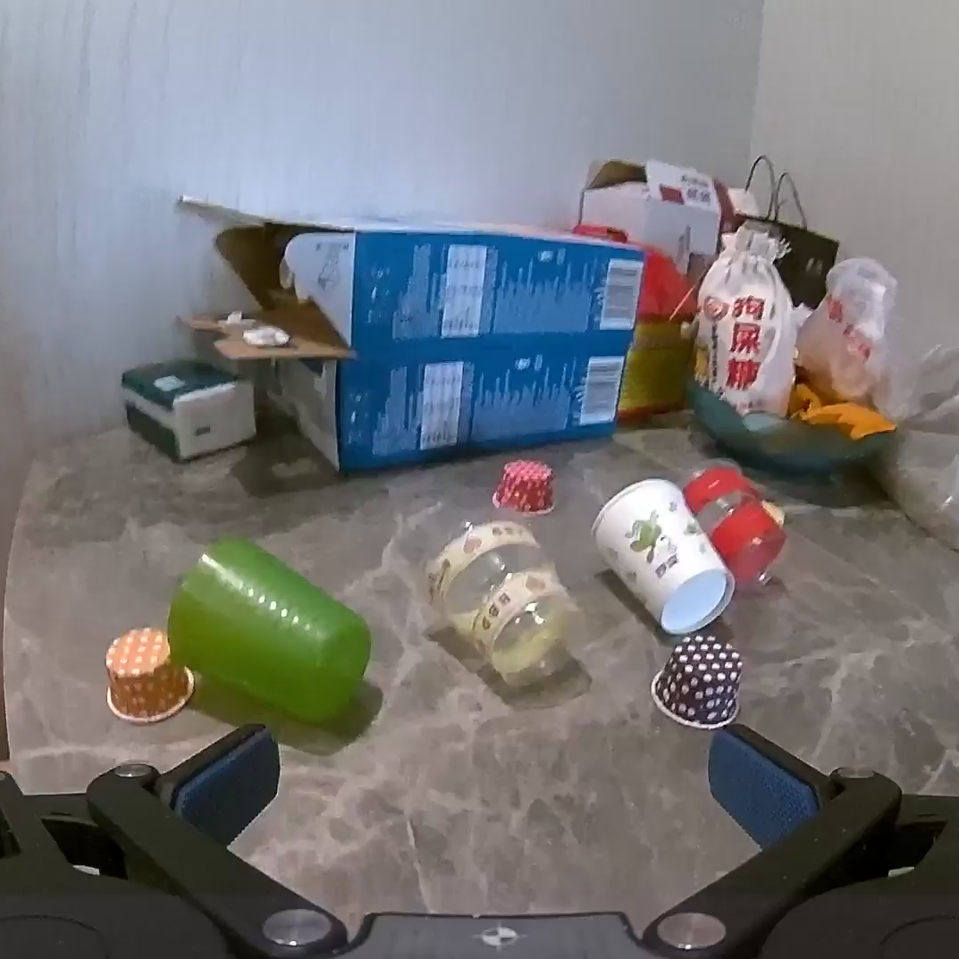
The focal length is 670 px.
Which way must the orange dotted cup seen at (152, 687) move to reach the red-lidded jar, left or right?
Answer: right
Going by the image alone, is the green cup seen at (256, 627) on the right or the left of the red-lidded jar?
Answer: left
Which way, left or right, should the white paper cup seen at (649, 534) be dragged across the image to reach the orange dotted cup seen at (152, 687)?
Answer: left
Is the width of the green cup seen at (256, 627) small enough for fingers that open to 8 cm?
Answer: yes
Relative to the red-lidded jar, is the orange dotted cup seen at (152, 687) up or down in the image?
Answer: down
